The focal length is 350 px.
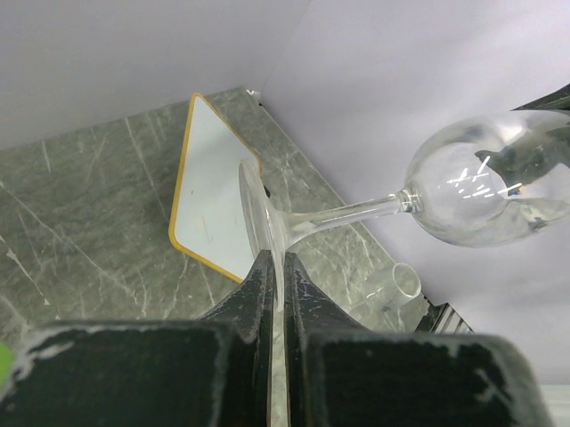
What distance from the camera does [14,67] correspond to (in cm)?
44.6

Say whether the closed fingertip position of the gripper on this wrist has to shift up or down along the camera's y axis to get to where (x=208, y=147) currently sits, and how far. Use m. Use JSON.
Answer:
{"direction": "up", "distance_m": 0.133}

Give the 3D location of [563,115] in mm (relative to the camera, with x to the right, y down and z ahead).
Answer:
(150, -54, 185)

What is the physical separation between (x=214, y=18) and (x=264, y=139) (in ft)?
0.92

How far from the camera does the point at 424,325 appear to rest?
0.77m

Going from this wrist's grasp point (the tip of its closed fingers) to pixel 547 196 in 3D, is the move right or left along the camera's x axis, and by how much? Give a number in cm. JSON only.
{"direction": "right", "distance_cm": 11.7}

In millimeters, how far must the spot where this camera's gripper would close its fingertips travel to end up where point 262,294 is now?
53

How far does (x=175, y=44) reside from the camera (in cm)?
60.2

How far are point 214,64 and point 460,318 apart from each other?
80.7 cm

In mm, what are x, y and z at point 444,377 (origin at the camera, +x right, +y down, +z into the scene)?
(14, 15, 31)

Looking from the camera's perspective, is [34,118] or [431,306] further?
[431,306]

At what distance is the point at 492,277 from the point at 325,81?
1.839 feet

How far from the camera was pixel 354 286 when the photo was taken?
0.73m

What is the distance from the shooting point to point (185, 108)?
29.51 inches

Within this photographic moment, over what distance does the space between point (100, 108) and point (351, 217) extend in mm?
594

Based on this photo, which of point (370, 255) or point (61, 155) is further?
point (370, 255)

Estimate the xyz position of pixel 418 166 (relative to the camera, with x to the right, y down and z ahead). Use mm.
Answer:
(69, -25, 179)

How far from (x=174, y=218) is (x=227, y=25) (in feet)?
1.33

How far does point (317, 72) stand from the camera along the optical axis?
2.581ft

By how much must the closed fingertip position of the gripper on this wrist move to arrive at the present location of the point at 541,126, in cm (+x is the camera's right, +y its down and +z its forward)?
(12.6, -6.3, 2.2)

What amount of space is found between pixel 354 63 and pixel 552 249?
52.5cm

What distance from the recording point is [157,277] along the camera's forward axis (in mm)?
550

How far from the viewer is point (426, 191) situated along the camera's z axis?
17.1cm

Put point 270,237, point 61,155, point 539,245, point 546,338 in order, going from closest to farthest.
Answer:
1. point 270,237
2. point 61,155
3. point 539,245
4. point 546,338

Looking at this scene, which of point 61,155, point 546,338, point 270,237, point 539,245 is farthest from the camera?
point 546,338

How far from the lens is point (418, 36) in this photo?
626 mm

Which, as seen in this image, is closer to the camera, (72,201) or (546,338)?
(72,201)
